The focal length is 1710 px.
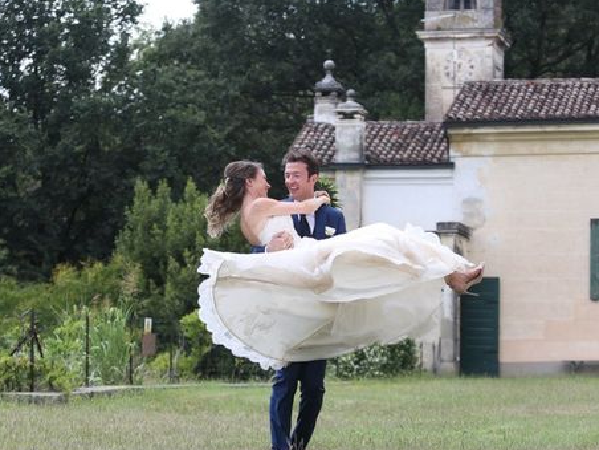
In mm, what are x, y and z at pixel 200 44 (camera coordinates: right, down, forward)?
(-3130, -5714, 54092)

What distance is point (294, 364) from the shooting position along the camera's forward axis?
34.0 ft

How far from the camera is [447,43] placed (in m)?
39.6

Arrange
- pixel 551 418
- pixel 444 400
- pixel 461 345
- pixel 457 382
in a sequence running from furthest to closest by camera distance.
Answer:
pixel 461 345
pixel 457 382
pixel 444 400
pixel 551 418

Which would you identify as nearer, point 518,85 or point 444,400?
point 444,400

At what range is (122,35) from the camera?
52207mm

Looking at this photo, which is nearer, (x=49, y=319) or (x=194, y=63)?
(x=49, y=319)

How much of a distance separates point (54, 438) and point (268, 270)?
9.50 feet

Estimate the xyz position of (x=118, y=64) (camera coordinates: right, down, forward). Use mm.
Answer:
(-5477, -4855, 51653)

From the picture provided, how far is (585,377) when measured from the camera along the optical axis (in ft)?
103

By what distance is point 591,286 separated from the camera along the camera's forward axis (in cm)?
3354

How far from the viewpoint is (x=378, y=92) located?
51.5 metres

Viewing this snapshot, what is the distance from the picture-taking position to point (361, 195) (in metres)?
34.8

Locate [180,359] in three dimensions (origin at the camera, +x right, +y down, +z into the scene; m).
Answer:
(-2.05, 2.32, 29.56)

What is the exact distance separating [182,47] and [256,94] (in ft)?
9.70

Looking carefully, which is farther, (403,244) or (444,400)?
(444,400)

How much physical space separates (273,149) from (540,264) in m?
19.9

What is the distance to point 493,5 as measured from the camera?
39.6 m

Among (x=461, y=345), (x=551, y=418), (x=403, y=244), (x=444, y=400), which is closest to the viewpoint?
(x=403, y=244)

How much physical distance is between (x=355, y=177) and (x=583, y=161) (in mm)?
4607

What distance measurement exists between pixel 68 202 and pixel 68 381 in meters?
34.4

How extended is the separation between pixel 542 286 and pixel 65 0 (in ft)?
70.7

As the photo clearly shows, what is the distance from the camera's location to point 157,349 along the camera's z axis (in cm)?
3126
